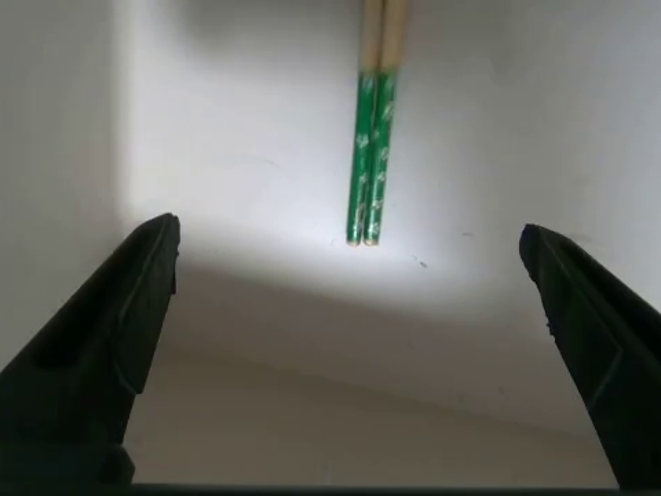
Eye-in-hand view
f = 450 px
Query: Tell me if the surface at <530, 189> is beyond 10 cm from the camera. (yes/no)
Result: Yes.
